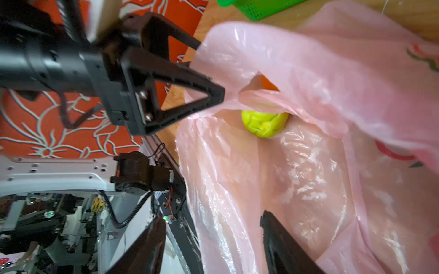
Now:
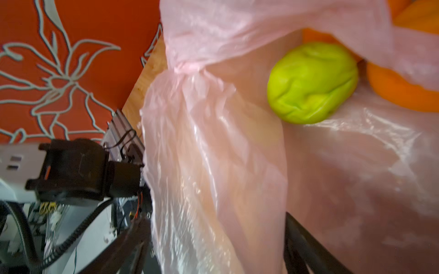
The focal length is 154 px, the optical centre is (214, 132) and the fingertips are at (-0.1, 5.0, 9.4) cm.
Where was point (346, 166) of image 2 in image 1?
[288, 159]
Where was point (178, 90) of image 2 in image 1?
[193, 126]
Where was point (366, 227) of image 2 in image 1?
[295, 192]
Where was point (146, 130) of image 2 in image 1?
[179, 149]
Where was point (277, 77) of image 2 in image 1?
[245, 114]
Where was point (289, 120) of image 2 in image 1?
[258, 135]
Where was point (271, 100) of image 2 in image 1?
[245, 125]
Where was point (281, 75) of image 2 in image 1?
[246, 113]
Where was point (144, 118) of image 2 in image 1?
[177, 143]
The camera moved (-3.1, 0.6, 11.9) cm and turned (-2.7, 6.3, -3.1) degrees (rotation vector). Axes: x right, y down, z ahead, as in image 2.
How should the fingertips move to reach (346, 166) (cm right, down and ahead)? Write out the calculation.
Same point in image 1: (288, 159)
Lens distortion: small
Without the rotation = (288, 159) rotated by (2.7, -6.3, 3.1) degrees = (266, 154)
Disparity in x = 266 − 346 = -80 px
Pixels from centre = 266 − 214 = 52 px
Depth = (focal length × move right − pixels from centre × move ahead) ÷ disparity = (154 × (-3.1) − 52 × 11.9) ÷ (-80) = (-477.4 − 618.8) ÷ (-80) = -1096.2 ÷ (-80) = 13.7 cm
Right of the camera = (x − centre x) × depth ÷ focal length = (346 − 214) × 13.7 ÷ 154 = 11.7 cm
Down from the camera = (y − centre y) × depth ÷ focal length = (166 − 132) × 13.7 ÷ 154 = 3.0 cm
From the fingertips = (right, down, depth) − fingertips = (11.7, 3.0, 13.7) − (-0.1, 5.0, 9.4) = (11.8, -2.0, 4.3) cm
Would closing now pinch that exact spot? no
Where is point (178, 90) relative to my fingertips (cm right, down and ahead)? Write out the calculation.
Same point in image 1: (193, 126)
Lens distortion: small
Without the rotation = (193, 126) rotated by (2.7, -6.3, 3.1) degrees = (176, 117)
Disparity in y = 117 − 90 = 27 px
Pixels from centre = 117 − 132 = -15 px
Depth = (focal length × move down − pixels from centre × move ahead) ÷ disparity = (154 × 0.6 − (-15) × 11.9) ÷ 27 = (92.4 − (-178.5)) ÷ 27 = 270.9 ÷ 27 = 10.0 cm
Right of the camera = (x − centre x) × depth ÷ focal length = (178 − 214) × 10.0 ÷ 154 = -2.3 cm
Down from the camera = (y − centre y) × depth ÷ focal length = (90 − 132) × 10.0 ÷ 154 = -2.7 cm
From the fingertips = (right, down, depth) − fingertips = (-2.3, -2.7, 10.0) − (-0.1, 5.0, 9.4) = (-2.2, -7.7, 0.6) cm
Would closing now pinch that exact spot? no
